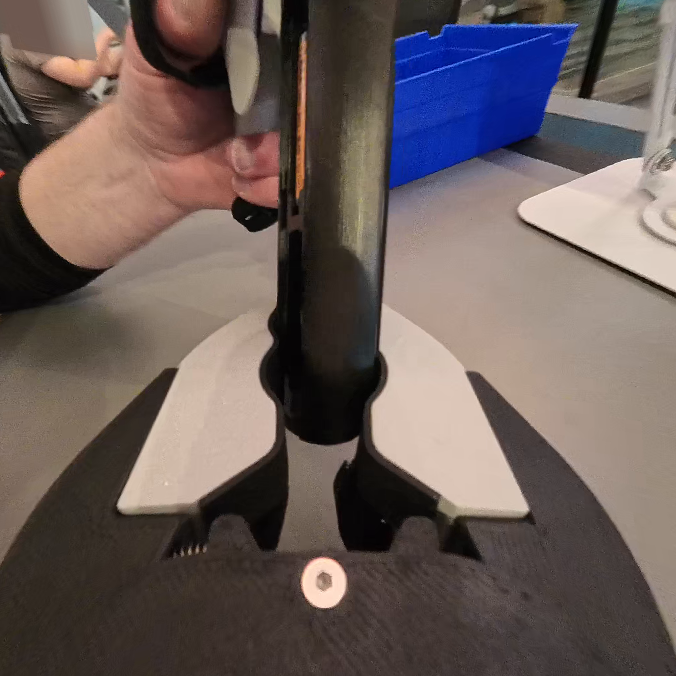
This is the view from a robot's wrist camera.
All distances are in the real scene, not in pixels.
Work out how far the spot at (309, 589) is from the spot at (108, 496). Answer in a sentence. -> It comes to 3.8 cm.
Estimate the camera's range to the spot at (315, 204). Tell me briefly. -> Approximately 8.7 cm.
What is the depth value of the spot at (396, 302)? Tell me briefly. -> Depth: 27.5 cm.
Give me the range from the camera to the spot at (11, 139). Tell me briefly. -> About 162.2 cm.
What is the Euclidean distance between the spot at (138, 172) and the spot at (315, 204)? Answer in a sentence. -> My estimate is 17.3 cm.
Tell me the distance between the camera and the spot at (108, 496). Answer in a sentence. -> It's about 6.3 cm away.
How far away from the viewer does the spot at (309, 589) sit? Tell me briefly. -> Close to 5.1 cm.
